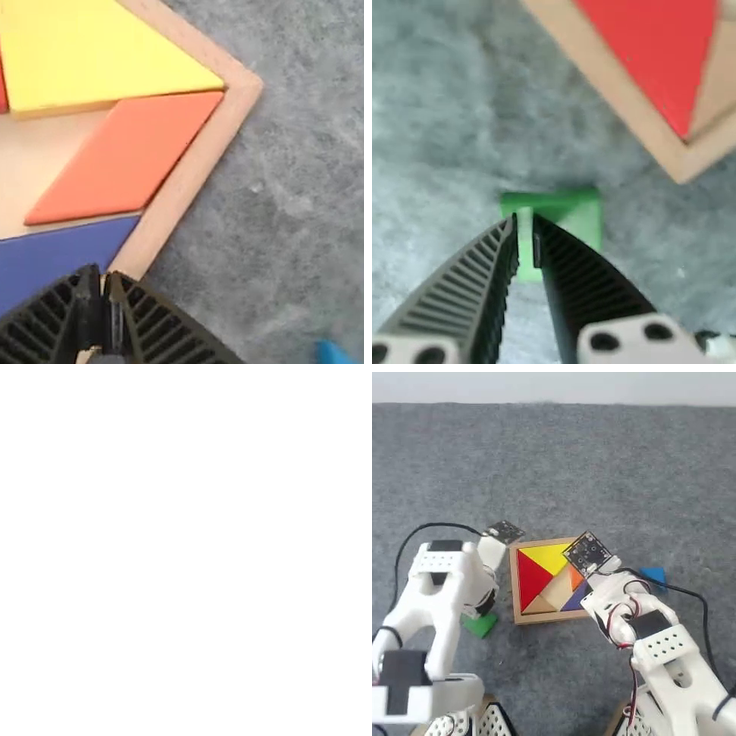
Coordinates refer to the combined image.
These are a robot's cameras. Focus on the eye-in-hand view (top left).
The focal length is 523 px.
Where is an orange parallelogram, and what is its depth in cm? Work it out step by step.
Pixel: (125, 154)
Edges: (93, 134), (159, 185)
Size in the image = sqrt((159 - 93)**2 + (185 - 134)**2) = 83 px
Physical size ~ 2.6 cm
Depth = focal length * physical size / size in the image = 523 * 2.6 / 83 = 16.4 cm
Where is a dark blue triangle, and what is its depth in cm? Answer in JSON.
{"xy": [21, 263], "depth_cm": 15.0}
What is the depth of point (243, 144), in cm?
18.1
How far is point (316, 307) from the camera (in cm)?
17.7
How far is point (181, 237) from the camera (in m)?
0.170
